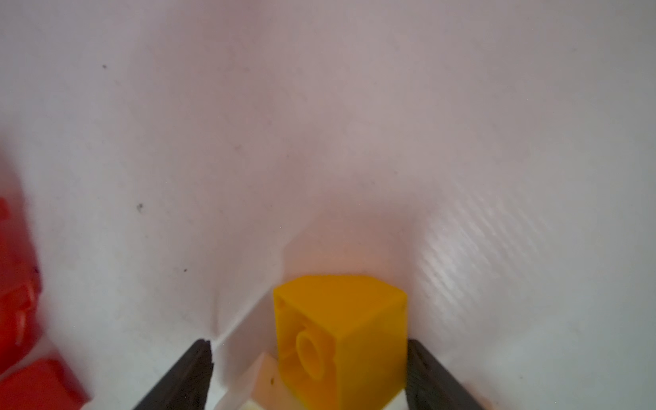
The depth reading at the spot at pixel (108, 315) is 10 centimetres.
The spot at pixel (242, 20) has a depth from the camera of 8 centimetres.
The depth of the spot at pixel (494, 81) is 8 centimetres.
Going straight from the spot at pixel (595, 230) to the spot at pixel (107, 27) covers 16 centimetres.
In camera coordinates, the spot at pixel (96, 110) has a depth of 8 centimetres.
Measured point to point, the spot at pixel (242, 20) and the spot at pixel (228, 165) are 4 centimetres apart.
